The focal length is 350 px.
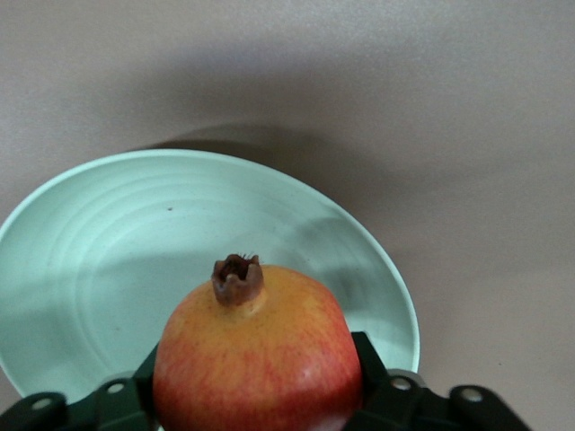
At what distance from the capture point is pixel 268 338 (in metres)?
0.111

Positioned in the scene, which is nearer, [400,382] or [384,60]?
[400,382]

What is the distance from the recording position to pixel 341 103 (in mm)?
153

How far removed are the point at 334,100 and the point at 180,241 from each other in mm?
105

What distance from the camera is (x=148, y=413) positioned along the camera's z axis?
0.111m

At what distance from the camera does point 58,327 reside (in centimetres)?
19.9

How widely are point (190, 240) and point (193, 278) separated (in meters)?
0.024

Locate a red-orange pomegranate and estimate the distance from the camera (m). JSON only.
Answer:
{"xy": [256, 355], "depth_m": 0.107}

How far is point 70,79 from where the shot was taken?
15.5 cm

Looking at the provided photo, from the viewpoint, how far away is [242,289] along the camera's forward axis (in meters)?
0.115

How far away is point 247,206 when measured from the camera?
17.0 cm

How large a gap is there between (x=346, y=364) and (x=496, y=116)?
123 millimetres

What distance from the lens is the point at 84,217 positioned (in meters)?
0.173

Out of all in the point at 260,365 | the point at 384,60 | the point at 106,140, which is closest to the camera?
the point at 260,365

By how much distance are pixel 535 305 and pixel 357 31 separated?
170 millimetres

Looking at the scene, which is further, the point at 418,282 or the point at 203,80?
the point at 418,282

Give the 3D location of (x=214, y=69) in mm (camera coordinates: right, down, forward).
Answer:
(-33, -64, 151)

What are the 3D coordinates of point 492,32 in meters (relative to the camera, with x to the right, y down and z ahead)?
(0.082, -0.074, 0.138)
